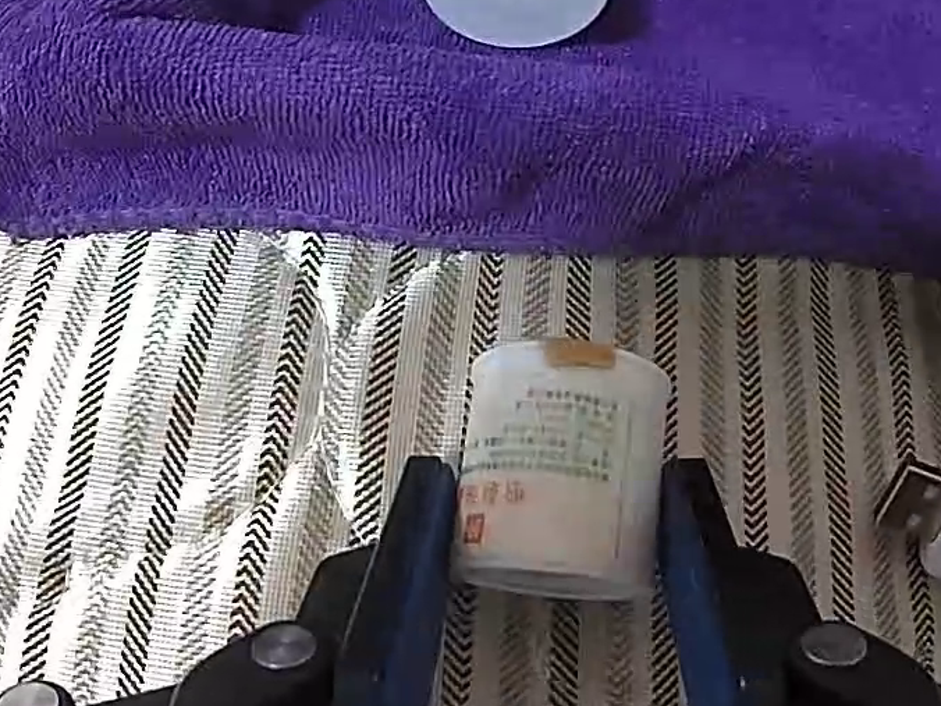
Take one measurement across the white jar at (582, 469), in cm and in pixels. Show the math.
True size ≈ 2.7 cm
Opposite edges: (460, 459), (661, 477)
Size in the image = √((661 - 460)² + (477 - 459)²) = 202 px
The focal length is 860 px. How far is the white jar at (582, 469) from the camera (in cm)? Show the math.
Depth = focal length · true size / size in the image = 860 · 2.7 / 202 = 11.5 cm
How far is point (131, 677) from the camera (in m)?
0.10
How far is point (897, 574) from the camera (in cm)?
13.4
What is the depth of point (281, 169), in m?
0.13
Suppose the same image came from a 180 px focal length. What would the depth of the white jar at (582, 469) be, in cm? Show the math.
Depth = focal length · true size / size in the image = 180 · 2.7 / 202 = 2.4 cm
